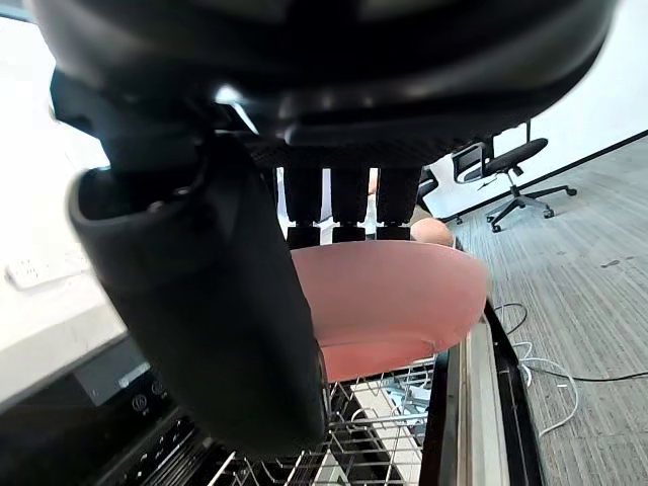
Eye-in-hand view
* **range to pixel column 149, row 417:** 36.0 cm.
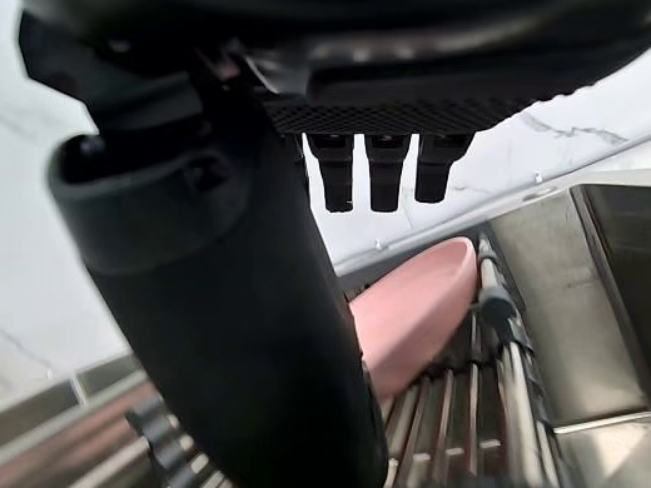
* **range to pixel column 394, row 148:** 12.5 cm.
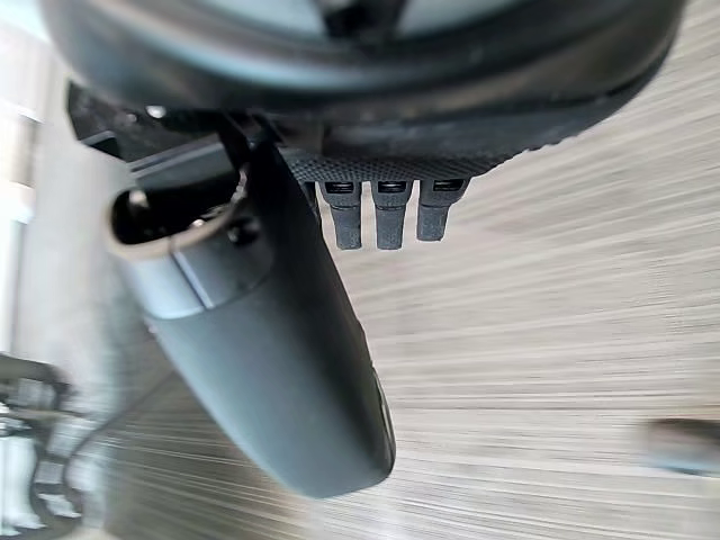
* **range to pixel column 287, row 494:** 83.2 cm.
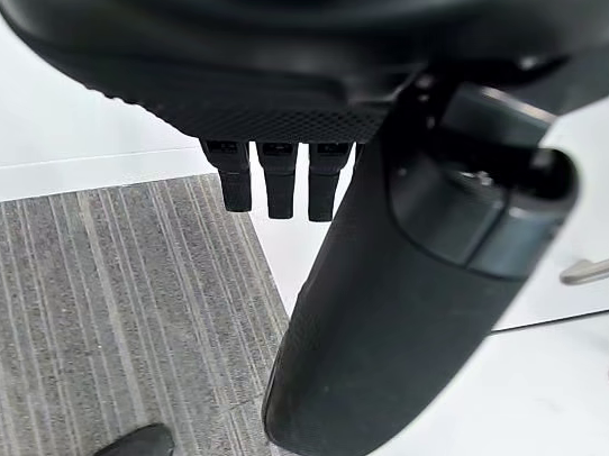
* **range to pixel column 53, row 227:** 52.7 cm.
